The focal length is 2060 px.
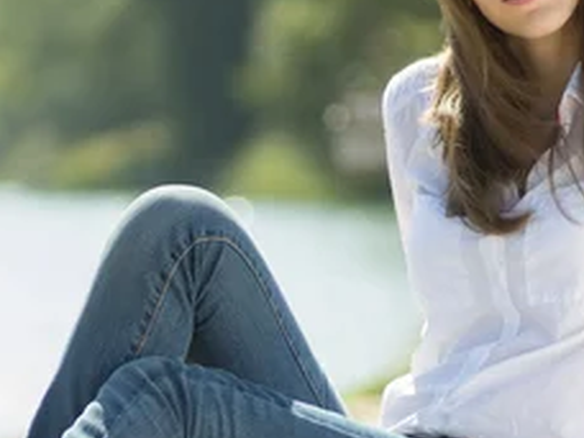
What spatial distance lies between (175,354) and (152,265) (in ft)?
0.49

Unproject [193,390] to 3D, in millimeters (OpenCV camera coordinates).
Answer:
(-148, 258, 3089)

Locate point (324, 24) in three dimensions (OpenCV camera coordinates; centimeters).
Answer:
(54, -332, 3537)

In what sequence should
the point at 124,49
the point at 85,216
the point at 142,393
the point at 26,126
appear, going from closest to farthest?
1. the point at 142,393
2. the point at 85,216
3. the point at 124,49
4. the point at 26,126

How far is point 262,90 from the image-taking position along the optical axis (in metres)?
38.3

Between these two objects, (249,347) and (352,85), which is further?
(352,85)

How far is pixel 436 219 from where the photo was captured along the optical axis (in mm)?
3383

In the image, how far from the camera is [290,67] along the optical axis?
1449 inches

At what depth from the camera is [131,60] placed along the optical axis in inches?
1977

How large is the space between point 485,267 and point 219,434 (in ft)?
1.77

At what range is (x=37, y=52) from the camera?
55564mm

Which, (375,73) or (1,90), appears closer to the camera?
(375,73)

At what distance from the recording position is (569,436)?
322 cm

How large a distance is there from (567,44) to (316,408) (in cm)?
74

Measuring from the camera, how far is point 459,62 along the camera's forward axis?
3.45m

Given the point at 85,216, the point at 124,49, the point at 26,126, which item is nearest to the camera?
the point at 85,216

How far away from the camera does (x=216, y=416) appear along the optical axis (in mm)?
3073

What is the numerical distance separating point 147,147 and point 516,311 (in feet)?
147

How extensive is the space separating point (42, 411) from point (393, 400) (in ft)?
1.93

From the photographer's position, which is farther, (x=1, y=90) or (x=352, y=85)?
(x=1, y=90)

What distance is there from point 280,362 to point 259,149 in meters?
37.3

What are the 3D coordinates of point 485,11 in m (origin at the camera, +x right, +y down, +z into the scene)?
(0.31, -0.34, 3.41)

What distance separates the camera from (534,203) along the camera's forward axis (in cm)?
328
